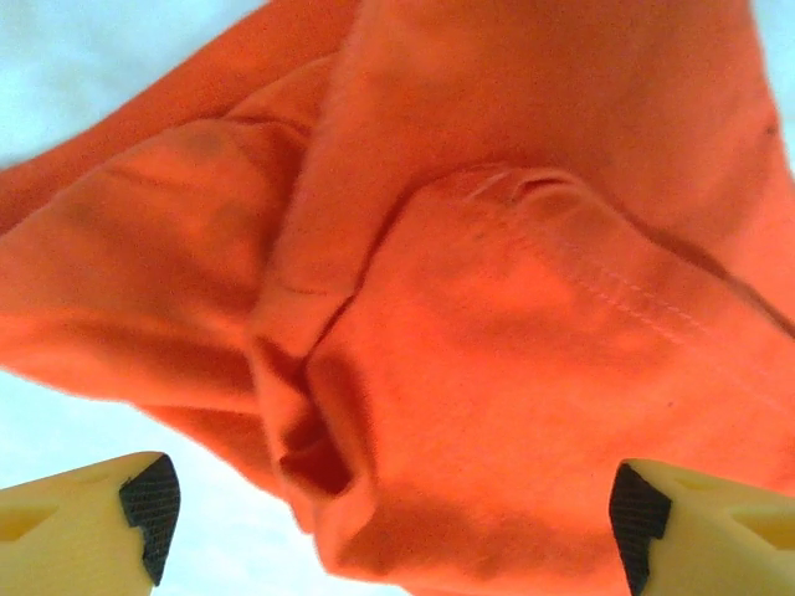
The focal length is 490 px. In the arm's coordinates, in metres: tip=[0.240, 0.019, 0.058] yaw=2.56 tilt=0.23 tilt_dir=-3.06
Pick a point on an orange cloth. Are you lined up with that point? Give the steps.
Orange cloth: at (437, 260)
Spot straight below the gripper: (367, 388)
Error right in the picture ≈ 0.019 m
Error up in the picture ≈ 0.033 m
Picture right, in the arm's axes = (cos(yaw), sin(yaw)) = (cos(2.56), sin(2.56)) = (-0.836, 0.549)
Picture up, in the arm's axes = (-sin(yaw), cos(yaw)) = (-0.549, -0.836)
Move = error right * picture right + error up * picture up = 0.019 * (-0.836, 0.549) + 0.033 * (-0.549, -0.836) = (-0.034, -0.017) m
Target = tip + move = (0.240, 0.019) + (-0.034, -0.017) = (0.206, 0.002) m
Distance to move = sqrt((-0.034)^2 + (-0.017)^2) = 0.038 m
Lined up (within 0.02 m)? 0.038 >= 0.02, so no
